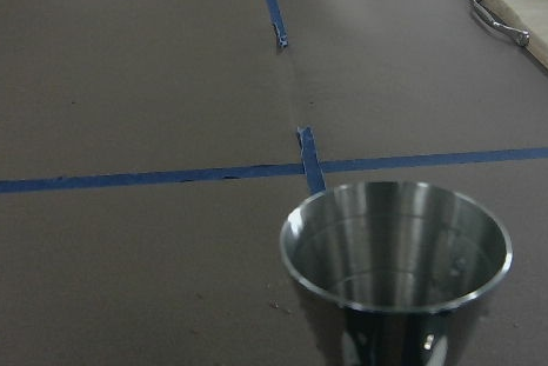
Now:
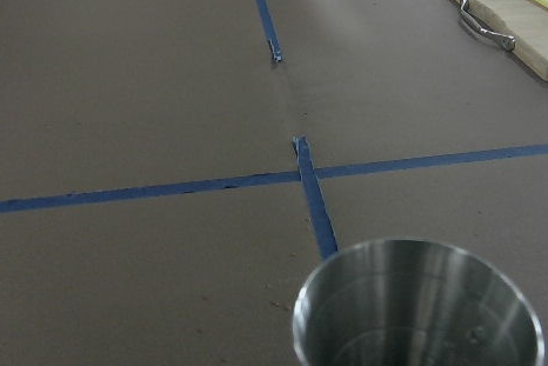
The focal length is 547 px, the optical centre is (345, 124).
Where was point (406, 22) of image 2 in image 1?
[416, 12]
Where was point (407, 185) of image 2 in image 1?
hidden
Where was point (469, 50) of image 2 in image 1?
[481, 43]
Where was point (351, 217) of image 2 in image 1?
hidden
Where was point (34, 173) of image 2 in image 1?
[24, 153]
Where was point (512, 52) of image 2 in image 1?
[525, 48]
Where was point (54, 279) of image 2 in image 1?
[40, 269]
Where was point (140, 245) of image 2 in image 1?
[133, 236]
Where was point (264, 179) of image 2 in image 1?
[265, 171]
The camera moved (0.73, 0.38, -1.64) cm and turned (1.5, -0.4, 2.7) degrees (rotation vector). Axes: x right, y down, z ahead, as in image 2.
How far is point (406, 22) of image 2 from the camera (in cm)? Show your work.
Match in image 1: (416, 12)
Lens distortion: small
With the camera's turn undone = (416, 12) rotated by (-1.5, 0.4, -2.7) degrees = (415, 23)
Parallax in x = 415 - 406 = 9 px, too small to triangulate
Depth by eye ≈ 55.2 cm
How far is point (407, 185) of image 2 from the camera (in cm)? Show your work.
Match in image 1: hidden, so can't triangulate
Depth by eye ≈ 33.1 cm
